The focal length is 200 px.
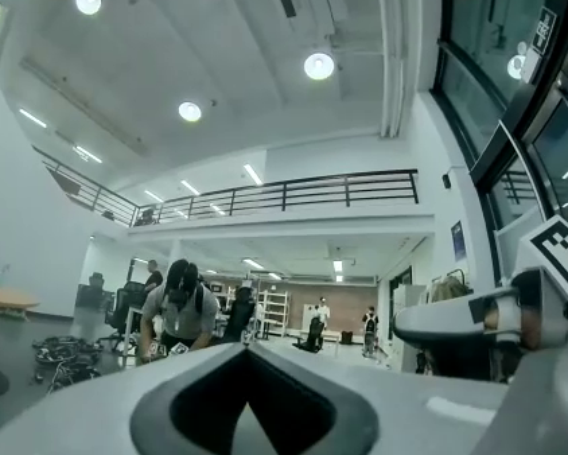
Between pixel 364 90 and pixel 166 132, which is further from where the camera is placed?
pixel 166 132

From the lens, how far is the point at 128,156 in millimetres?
5548

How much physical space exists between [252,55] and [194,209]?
12.469 ft

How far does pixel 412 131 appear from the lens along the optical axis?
354.7 cm

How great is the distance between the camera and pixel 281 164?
176.77 inches

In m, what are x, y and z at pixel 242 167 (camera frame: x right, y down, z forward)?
(-1.224, -1.867, 6.054)

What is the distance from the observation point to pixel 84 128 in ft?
13.505

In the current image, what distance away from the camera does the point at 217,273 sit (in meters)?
5.981

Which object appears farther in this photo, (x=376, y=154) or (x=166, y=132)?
(x=166, y=132)

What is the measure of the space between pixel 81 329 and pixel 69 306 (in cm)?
62.1

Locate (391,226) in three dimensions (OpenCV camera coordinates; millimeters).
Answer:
(1708, -24, 3155)

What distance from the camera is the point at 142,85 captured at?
11.883 feet

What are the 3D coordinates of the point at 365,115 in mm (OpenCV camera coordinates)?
(1870, -2488, 4228)

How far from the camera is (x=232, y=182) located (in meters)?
6.711

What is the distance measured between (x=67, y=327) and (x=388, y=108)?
6.900 m

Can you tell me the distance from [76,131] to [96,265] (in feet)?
14.750

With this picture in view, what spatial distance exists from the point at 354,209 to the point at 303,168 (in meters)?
1.530

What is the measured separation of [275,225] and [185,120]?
3972 mm

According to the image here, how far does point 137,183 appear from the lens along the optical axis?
18.667 feet

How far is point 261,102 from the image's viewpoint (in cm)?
453.7

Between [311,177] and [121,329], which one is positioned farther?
[311,177]
